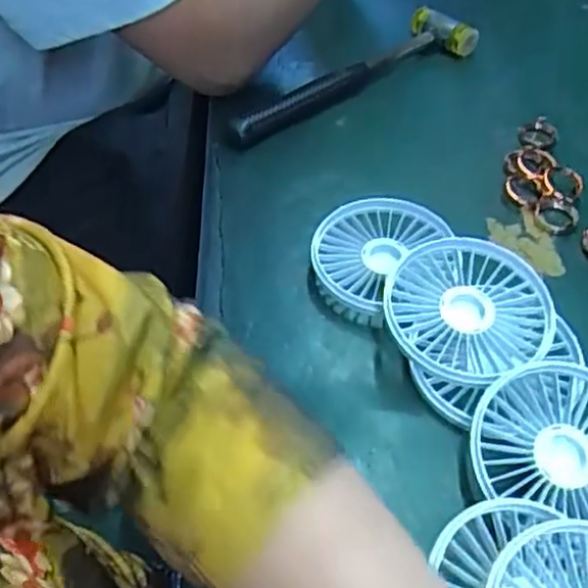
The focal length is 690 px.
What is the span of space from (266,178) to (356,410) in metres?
0.196

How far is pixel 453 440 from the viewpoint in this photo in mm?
354

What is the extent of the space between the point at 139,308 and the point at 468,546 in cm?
17.0

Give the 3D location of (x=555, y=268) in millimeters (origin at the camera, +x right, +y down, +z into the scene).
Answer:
(164, -16, 439)

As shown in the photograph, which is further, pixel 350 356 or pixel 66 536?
pixel 350 356

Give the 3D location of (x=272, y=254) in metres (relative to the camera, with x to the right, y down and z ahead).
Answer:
(-0.014, -0.025, 0.432)

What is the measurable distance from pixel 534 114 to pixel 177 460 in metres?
0.425

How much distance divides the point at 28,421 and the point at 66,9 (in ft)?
1.146

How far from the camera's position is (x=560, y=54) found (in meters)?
0.616

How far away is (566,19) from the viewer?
2.136 ft

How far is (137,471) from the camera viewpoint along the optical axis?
25.8 cm

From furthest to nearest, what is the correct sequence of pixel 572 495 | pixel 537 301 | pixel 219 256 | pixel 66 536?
pixel 219 256 → pixel 537 301 → pixel 572 495 → pixel 66 536

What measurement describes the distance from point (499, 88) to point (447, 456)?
352mm

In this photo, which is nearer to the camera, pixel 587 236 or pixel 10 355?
pixel 10 355

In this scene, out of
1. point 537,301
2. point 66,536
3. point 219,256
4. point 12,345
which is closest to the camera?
point 12,345

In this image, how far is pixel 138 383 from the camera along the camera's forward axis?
252 mm

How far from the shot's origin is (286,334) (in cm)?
39.4

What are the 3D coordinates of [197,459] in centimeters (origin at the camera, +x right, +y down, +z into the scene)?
(-3.5, 6.0, 24.9)

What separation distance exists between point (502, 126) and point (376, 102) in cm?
10.4

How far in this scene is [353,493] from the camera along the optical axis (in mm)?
245

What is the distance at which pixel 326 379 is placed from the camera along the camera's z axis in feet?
1.251

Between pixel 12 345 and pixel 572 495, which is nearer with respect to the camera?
pixel 12 345

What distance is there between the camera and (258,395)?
266 millimetres
